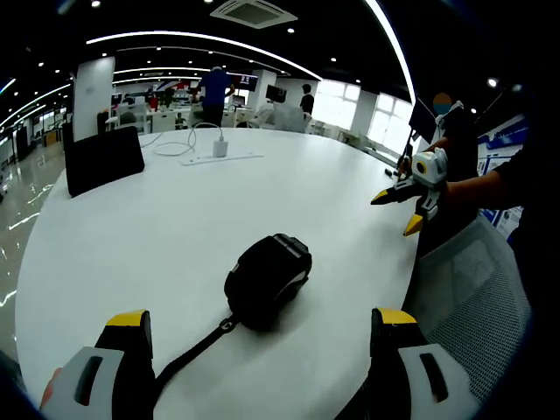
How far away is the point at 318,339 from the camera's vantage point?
0.17 metres

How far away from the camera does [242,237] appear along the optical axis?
28.3 centimetres

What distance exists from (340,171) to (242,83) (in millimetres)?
3602

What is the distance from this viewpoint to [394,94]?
345.9cm

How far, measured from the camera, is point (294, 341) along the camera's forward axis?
16.5 centimetres

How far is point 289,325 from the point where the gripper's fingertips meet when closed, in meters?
0.09

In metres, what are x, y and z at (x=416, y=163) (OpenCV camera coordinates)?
(0.308, -0.124, 0.288)

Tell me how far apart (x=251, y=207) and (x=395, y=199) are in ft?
1.00

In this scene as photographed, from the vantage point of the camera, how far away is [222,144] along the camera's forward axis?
1.772ft

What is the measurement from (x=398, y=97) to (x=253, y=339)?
608.5cm

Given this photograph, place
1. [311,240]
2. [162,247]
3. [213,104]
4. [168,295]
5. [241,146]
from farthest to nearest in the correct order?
[213,104]
[241,146]
[311,240]
[162,247]
[168,295]

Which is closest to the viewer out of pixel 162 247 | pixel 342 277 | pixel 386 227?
pixel 162 247

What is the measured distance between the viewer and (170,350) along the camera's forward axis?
12.8cm

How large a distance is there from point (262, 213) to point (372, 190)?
19.91 inches

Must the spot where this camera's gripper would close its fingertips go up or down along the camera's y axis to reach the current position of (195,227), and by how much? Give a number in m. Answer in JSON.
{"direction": "up", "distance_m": 0.049}

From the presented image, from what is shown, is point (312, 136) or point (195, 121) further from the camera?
point (195, 121)

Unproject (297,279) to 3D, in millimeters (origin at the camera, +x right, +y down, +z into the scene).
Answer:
(24, 52, 161)

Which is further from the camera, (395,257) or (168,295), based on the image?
(395,257)

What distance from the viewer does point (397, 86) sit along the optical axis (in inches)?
125.60

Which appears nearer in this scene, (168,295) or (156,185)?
(168,295)

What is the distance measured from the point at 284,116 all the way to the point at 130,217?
1733mm

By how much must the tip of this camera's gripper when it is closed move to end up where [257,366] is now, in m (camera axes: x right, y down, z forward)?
(-0.015, 0.078, 0.022)

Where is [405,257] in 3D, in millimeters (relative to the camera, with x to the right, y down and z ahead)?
(293, 77, 319)

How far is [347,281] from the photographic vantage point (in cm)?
24.7

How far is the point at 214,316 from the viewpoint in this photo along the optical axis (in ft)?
0.57

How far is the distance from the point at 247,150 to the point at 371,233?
0.54m

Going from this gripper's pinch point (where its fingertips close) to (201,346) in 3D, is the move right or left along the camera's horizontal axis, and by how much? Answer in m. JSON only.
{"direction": "left", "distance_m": 0.069}
